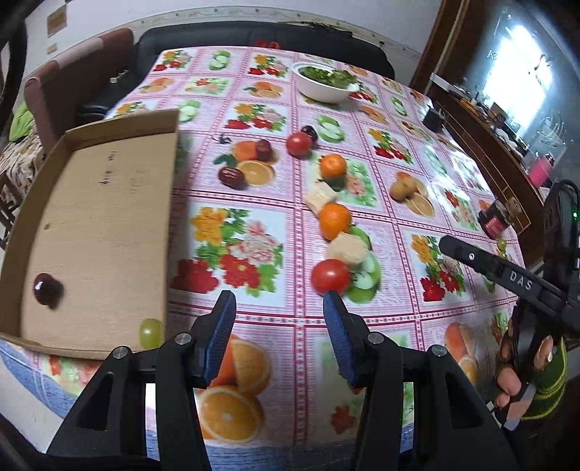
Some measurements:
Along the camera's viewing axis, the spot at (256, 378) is 0.137 meters out.
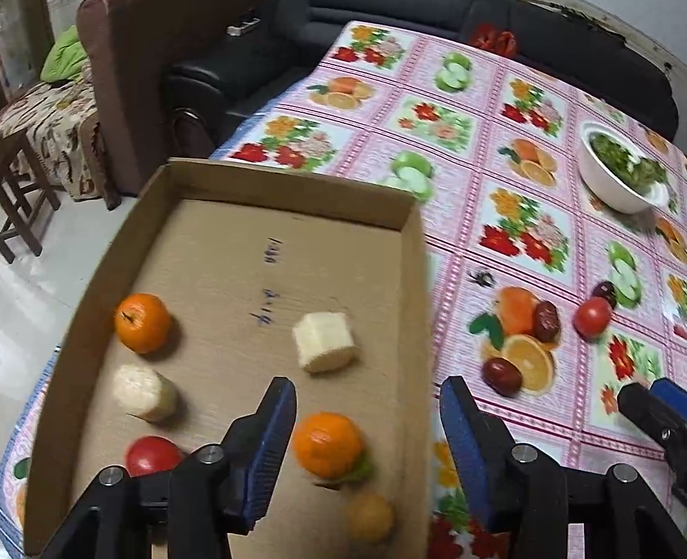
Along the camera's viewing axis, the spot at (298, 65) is 1.295 meters out.
